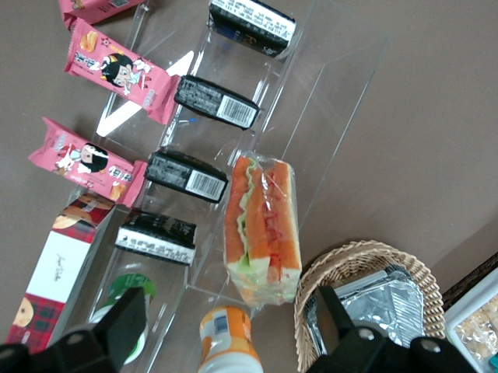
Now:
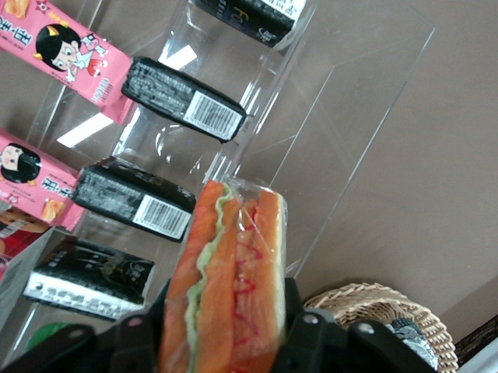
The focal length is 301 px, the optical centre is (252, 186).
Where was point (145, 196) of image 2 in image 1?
[193, 171]
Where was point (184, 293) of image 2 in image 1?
[235, 220]
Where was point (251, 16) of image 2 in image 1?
[258, 40]
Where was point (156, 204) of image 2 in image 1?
[201, 176]
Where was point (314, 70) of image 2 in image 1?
[309, 68]
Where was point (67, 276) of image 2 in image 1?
[142, 230]
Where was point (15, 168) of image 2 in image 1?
[90, 161]
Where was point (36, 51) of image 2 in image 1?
[102, 74]
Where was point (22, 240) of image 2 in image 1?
[99, 214]
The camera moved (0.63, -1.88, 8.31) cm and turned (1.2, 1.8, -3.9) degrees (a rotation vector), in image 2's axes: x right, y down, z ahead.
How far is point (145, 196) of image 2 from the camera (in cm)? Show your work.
In image 1: (193, 171)
Lens distortion: small
Corrected for the turn = (193, 171) rotated by (-1.2, -1.8, 3.9) degrees = (184, 173)
Shift in x = 184 - 145 = 39 px
Pixels from centre = 184 - 252 = -68 px
Depth = (focal length * move right - pixels from centre * move ahead) / shift = (301 * 0.63 - (-68) * 8.31) / 39 = (189.63 - (-565.08)) / 39 = 754.71 / 39 = 19.4 cm
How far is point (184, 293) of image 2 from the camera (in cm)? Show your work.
In image 1: (235, 220)
Lens distortion: small
Corrected for the turn = (235, 220) rotated by (-1.2, -1.8, 3.9) degrees = (223, 225)
Shift in y = 225 - 293 = -68 px
Pixels from centre = 225 - 186 = 39 px
Depth = (focal length * move down - pixels from centre * move ahead) / shift = (301 * (-1.88) - 39 * 8.31) / (-68) = (-565.88 - 324.09) / (-68) = -889.97 / (-68) = 13.1 cm
